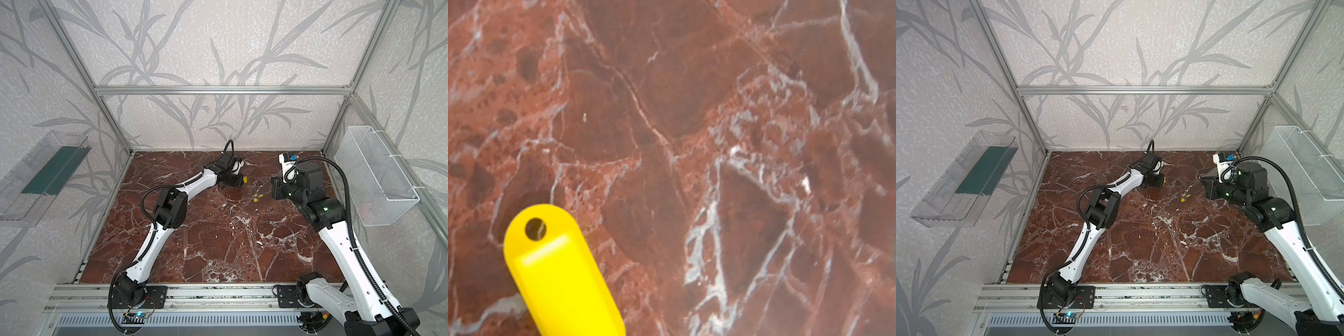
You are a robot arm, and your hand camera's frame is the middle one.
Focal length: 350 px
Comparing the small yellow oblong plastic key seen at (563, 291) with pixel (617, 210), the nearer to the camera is the small yellow oblong plastic key seen at (563, 291).
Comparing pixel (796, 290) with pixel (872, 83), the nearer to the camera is pixel (796, 290).
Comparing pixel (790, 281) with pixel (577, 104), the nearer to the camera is pixel (577, 104).
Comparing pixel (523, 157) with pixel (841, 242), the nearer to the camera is pixel (523, 157).
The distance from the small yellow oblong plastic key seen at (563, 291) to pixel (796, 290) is 103 millimetres.
